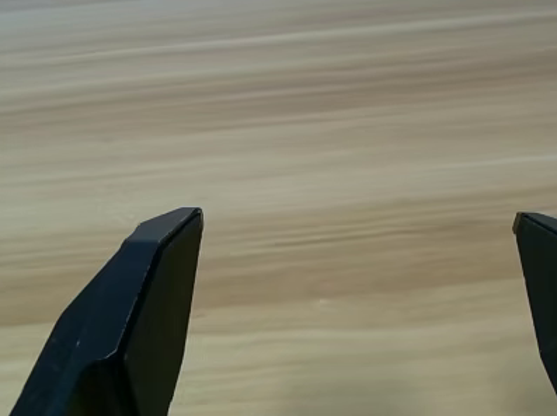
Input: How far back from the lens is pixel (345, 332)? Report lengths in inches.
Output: About 8.9 inches.
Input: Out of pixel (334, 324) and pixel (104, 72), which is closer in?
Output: That would be pixel (334, 324).
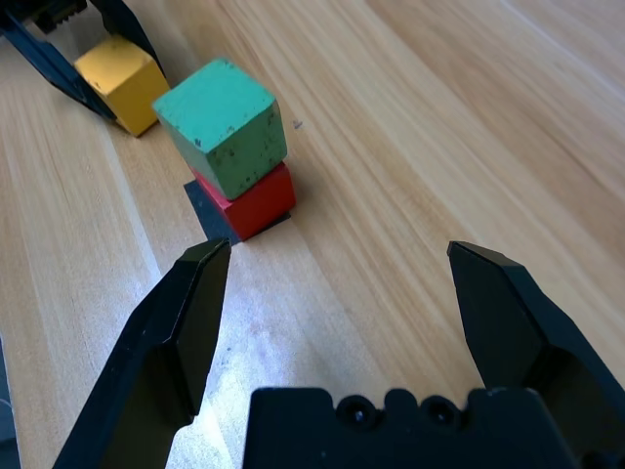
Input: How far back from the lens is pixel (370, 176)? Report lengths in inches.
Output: About 9.3 inches.
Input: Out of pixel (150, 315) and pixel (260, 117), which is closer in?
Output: That would be pixel (150, 315).
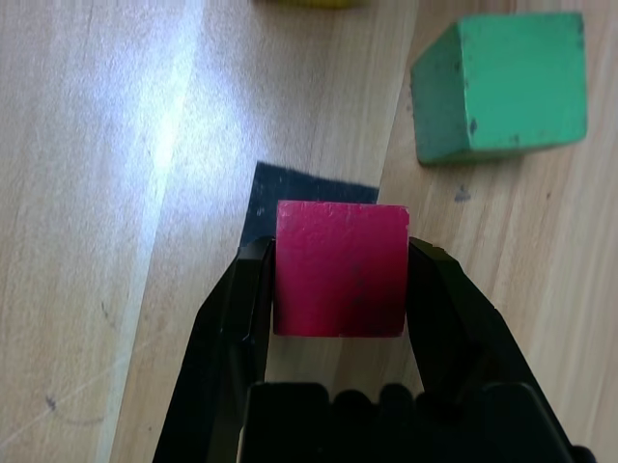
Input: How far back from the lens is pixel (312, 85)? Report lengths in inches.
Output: About 5.8 inches.
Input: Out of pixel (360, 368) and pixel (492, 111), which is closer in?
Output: That would be pixel (492, 111).
